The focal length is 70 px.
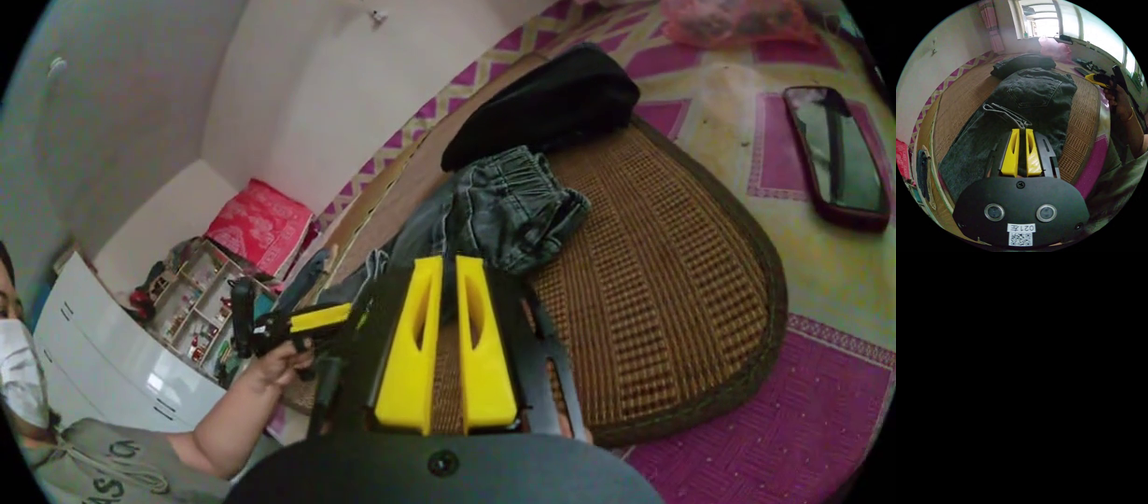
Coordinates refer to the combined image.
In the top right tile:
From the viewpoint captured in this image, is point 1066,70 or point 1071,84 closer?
point 1071,84

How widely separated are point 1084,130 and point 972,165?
407 millimetres

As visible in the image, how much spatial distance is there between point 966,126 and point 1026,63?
0.488m

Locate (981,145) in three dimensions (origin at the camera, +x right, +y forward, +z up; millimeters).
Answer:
(-141, 220, -58)

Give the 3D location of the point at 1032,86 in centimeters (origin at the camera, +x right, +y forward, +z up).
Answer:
(3.5, 27.0, 16.6)

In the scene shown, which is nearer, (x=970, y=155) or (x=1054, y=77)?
(x=970, y=155)

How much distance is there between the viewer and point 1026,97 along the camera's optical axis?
0.258m

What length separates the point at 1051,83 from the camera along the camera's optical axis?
26.6 centimetres

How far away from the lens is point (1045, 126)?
0.762ft

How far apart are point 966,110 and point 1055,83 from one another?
479 millimetres

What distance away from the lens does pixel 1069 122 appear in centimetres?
24.5

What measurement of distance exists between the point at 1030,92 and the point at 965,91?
59.4 centimetres

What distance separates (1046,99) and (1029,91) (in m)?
0.073

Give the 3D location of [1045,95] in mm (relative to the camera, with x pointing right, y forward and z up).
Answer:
(80, 247, 119)

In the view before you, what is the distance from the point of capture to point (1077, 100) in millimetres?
280

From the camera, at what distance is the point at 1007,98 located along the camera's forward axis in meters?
0.281

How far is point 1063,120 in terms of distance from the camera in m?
0.227

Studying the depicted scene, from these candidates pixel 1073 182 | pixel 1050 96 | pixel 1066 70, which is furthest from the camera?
pixel 1066 70

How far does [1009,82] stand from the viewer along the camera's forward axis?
0.316 meters

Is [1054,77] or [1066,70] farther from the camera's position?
[1066,70]

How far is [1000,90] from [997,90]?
0.81 inches

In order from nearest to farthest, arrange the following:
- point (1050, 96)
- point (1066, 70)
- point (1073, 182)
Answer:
point (1073, 182) → point (1050, 96) → point (1066, 70)

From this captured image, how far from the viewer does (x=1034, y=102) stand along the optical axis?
0.819 feet
